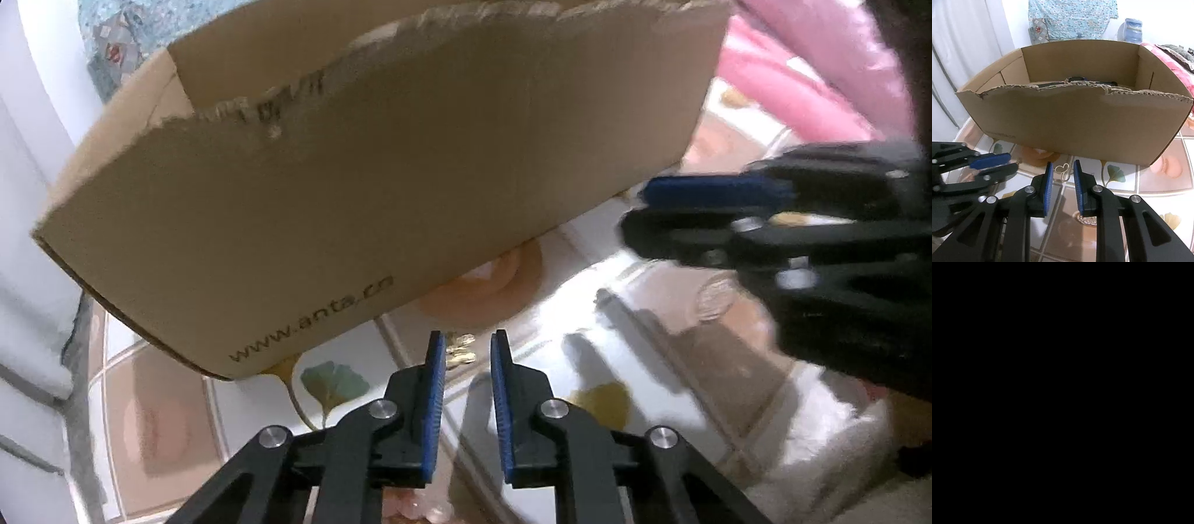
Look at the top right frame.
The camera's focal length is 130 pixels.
Measured point to point, the surface at (1147, 170) and the box near (1084, 122) are 12 cm apart.
Measured point to point, the surface at (1062, 153) and the surface at (1125, 100) are 12 cm apart.
Measured point to point, the surface at (992, 125) and the surface at (1072, 237) are 19 cm apart.
Measured point to point, the surface at (1083, 112) and the surface at (1106, 105) are 2 cm apart.
